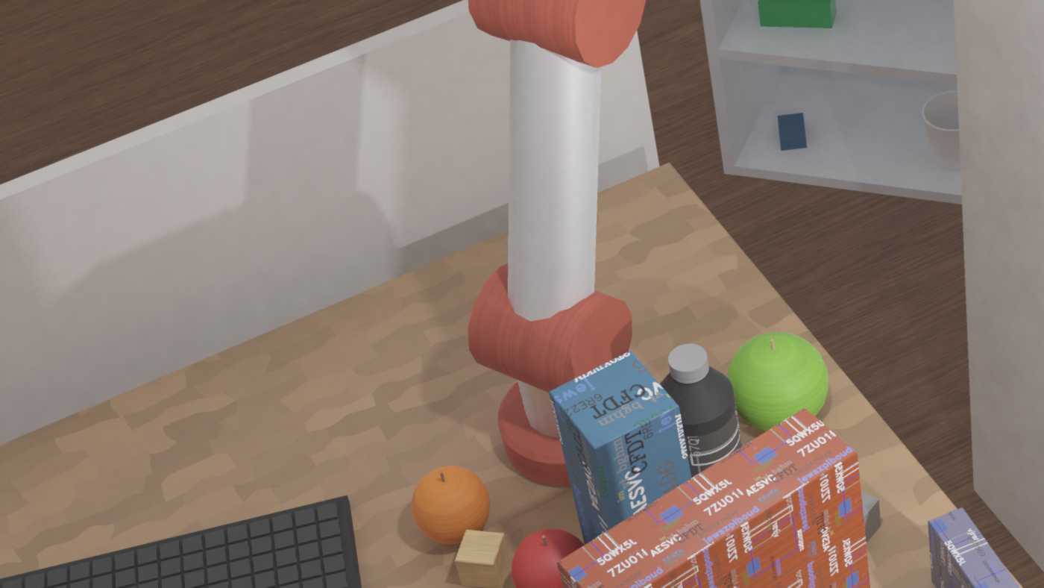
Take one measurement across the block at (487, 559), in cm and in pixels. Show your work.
Actual span: about 4.2 cm
Opposite edges: (457, 556), (508, 562)
Apparent span = sqrt((508 - 457)^2 + (562 - 556)^2) = 51 px
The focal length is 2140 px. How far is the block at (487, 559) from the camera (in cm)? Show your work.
Distance from the camera = focal length * actual span / apparent span = 2140 * 4.2 / 51 = 176.2 cm
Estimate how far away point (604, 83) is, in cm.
201.4
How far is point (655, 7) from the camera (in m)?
3.37
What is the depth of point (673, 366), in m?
1.64
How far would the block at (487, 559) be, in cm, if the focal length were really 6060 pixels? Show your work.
Distance from the camera = focal length * actual span / apparent span = 6060 * 4.2 / 51 = 499.1 cm
